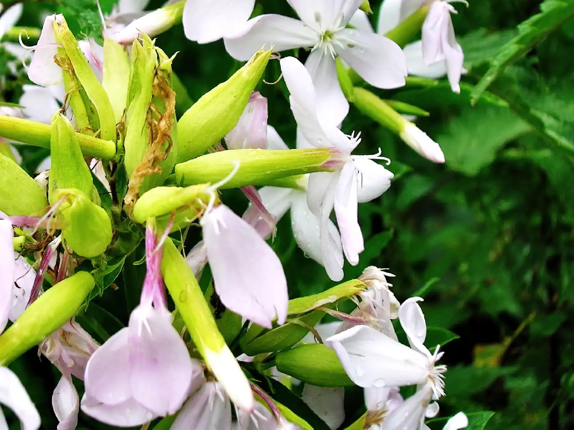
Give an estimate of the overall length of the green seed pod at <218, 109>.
0.019 metres
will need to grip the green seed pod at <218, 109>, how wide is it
0.006 metres
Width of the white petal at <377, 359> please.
0.007 metres
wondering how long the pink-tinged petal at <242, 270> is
0.015 metres
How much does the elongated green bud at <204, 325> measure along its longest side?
0.023 metres
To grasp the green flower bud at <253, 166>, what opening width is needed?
0.005 metres
